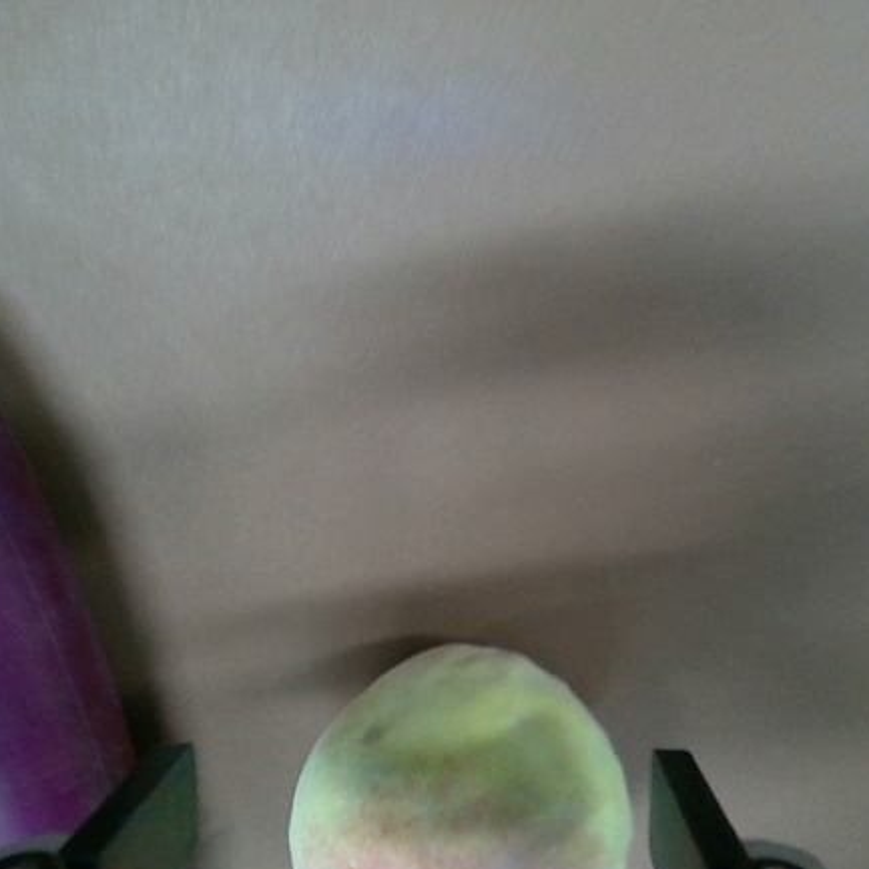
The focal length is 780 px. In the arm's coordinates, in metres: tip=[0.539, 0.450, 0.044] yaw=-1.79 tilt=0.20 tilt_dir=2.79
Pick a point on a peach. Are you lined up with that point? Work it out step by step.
Peach: pixel (460, 831)
Where the gripper would land: (429, 767)
Offset right in the picture ≈ 0.007 m
Offset up in the picture ≈ -0.007 m
Picture right, in the arm's axes = (cos(yaw), sin(yaw)) = (cos(-1.79), sin(-1.79)) = (-0.217, -0.976)
Picture up, in the arm's axes = (-sin(yaw), cos(yaw)) = (0.976, -0.217)
Move = offset right · picture right + offset up · picture up = 0.007 · (-0.217, -0.976) + (-0.007) · (0.976, -0.217) = (-0.008, -0.005) m
New position = tip + move = (0.539, 0.450) + (-0.008, -0.005) = (0.531, 0.445) m
Length of the move = √((-0.008)² + (-0.005)²) = 0.009 m
Lined up (within 0.02 m)? 0.009 < 0.02, so yes
